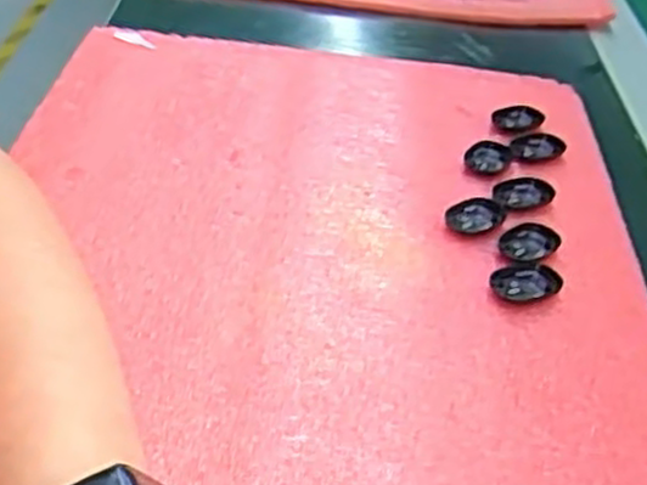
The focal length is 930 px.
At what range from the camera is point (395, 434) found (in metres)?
0.30

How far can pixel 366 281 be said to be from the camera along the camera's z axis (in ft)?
1.19

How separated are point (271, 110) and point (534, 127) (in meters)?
0.13

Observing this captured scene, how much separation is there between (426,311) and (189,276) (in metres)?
0.09

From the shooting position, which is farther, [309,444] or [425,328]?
[425,328]

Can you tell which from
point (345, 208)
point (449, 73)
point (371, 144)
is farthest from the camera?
point (449, 73)

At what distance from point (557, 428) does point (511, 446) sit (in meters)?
0.02

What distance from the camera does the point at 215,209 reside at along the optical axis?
387 millimetres

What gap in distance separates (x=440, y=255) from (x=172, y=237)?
0.11 meters

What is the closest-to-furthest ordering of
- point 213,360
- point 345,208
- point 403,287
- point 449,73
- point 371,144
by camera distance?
point 213,360 < point 403,287 < point 345,208 < point 371,144 < point 449,73

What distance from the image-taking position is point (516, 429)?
30.3cm

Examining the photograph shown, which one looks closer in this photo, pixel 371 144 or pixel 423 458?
pixel 423 458

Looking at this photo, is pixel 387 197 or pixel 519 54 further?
pixel 519 54

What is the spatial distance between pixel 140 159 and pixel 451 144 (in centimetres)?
14.6

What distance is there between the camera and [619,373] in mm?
331

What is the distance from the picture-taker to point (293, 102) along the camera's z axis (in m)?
0.47

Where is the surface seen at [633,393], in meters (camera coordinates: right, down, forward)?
(0.105, 0.051, 0.322)

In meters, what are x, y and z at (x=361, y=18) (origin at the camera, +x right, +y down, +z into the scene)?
(0.024, -0.143, 0.593)

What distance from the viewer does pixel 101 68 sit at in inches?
19.00

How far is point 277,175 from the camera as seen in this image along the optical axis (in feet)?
1.36

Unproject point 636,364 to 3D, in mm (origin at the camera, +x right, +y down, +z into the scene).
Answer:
(111, 43, 334)

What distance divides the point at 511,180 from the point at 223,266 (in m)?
0.14

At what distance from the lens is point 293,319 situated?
13.16 inches
